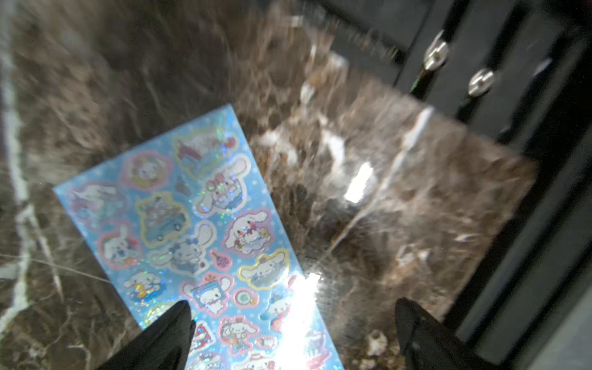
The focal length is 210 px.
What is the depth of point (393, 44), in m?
0.090
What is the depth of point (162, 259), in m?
0.101
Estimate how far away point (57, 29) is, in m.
0.079
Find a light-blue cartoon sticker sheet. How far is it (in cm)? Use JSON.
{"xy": [171, 210], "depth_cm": 9.6}
